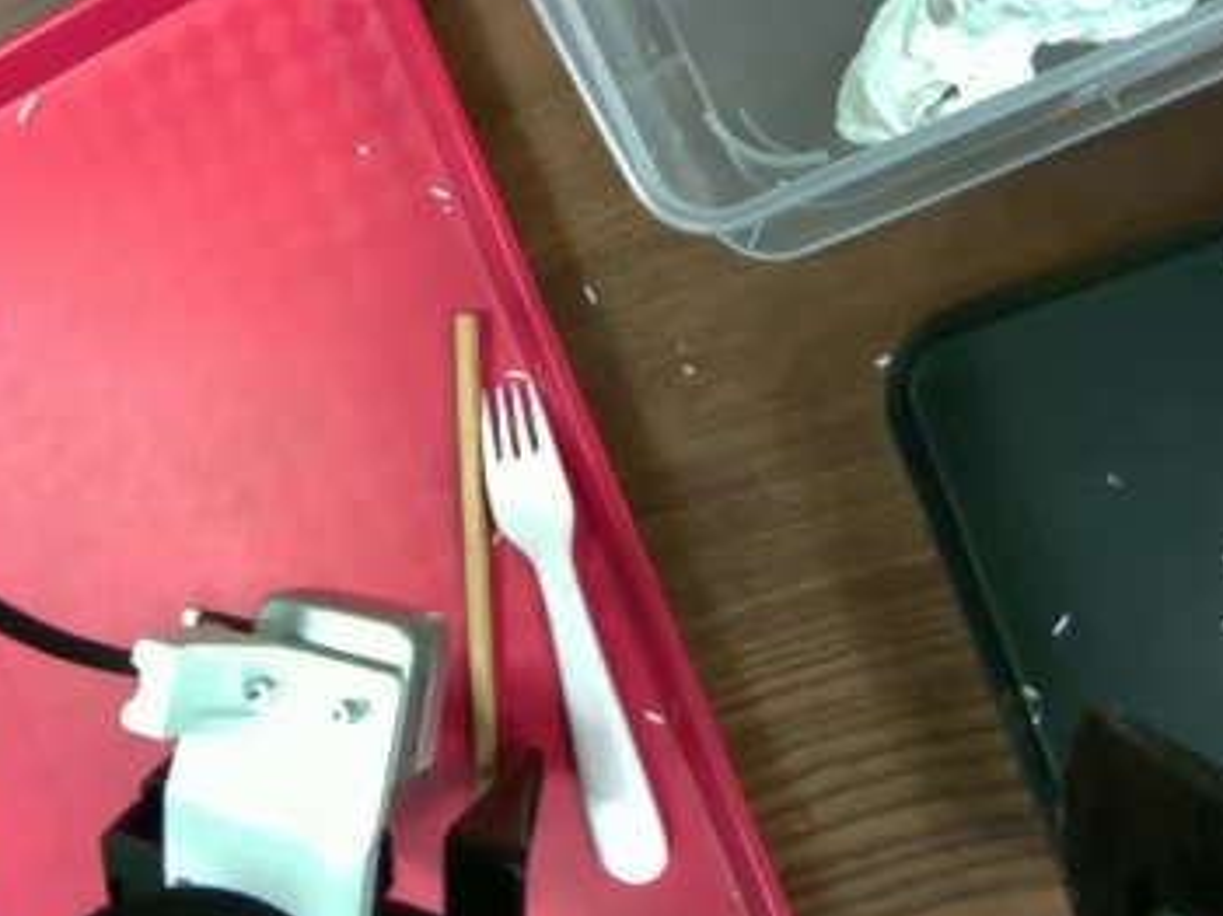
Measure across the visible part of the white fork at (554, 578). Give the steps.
True size ≈ 15.9 cm
Edges: (496, 388), (647, 879)
Size in pixels = √((647 − 496)² + (879 − 388)²) = 514 px
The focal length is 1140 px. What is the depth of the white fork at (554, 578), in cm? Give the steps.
Depth = focal length × true size / size in pixels = 1140 × 15.9 / 514 = 35.3 cm
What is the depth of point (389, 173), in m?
0.372
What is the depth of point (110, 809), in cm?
40.2
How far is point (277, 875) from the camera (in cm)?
25.1
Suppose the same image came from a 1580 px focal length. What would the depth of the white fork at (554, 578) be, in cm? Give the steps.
Depth = focal length × true size / size in pixels = 1580 × 15.9 / 514 = 48.9 cm
